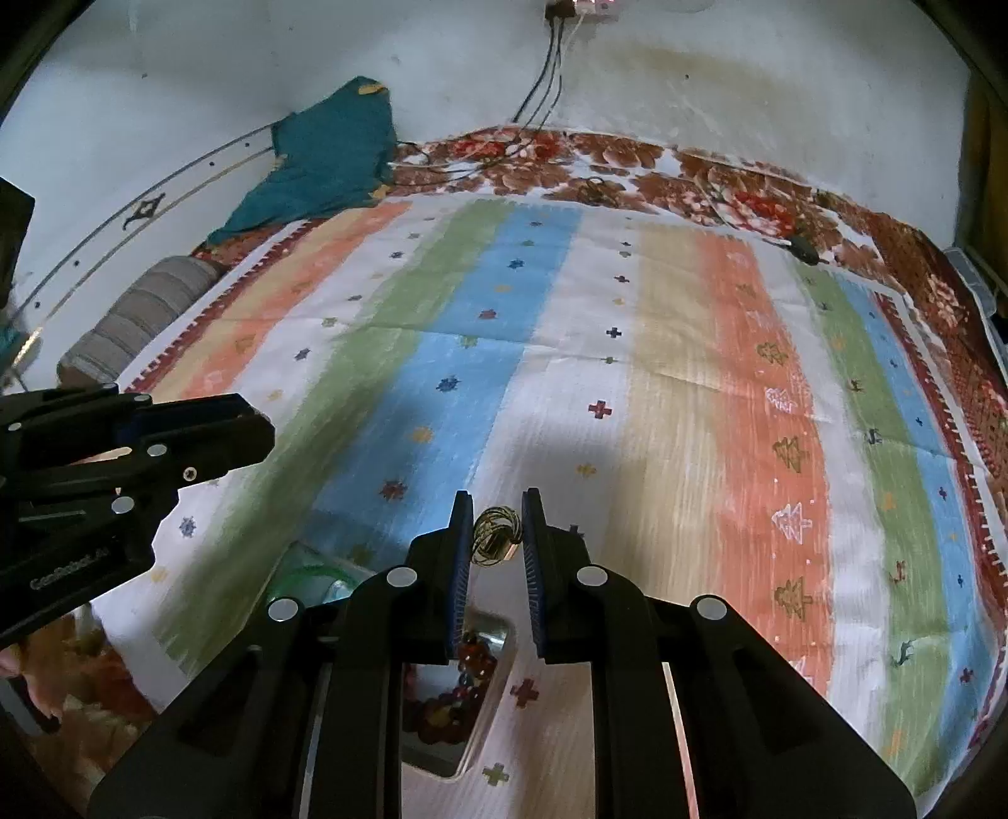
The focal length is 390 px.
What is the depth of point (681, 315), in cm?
40.6
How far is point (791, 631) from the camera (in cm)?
18.7
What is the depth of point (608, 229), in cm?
55.3
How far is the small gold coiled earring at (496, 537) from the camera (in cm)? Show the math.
Real size ≈ 1.9 cm
Opposite edges: (496, 506), (496, 564)
Size in pixels = 564 - 506 = 58 px
Distance = focal length * real size / size in pixels = 390 * 1.9 / 58 = 12.8 cm
